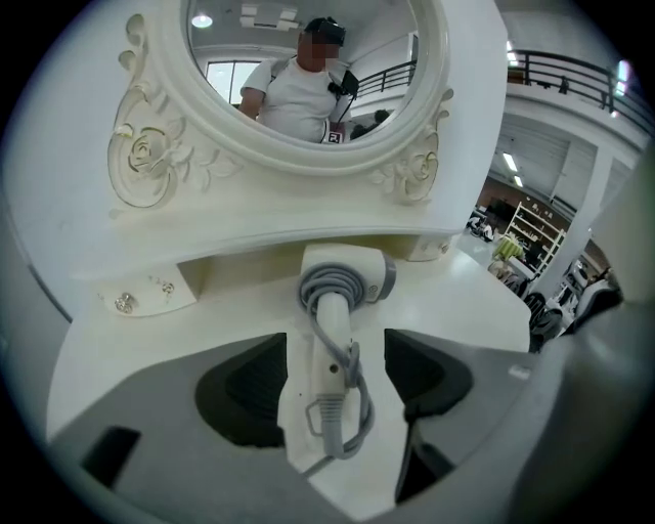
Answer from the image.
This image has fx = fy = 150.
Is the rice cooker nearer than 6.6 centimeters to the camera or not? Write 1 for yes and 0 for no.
This image doesn't seem to have a rice cooker in it.

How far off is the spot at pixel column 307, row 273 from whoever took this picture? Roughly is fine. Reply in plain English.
The spot at pixel column 307, row 273 is at a depth of 16 centimeters.

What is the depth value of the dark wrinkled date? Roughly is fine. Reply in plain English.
I can't find the dark wrinkled date in this picture.

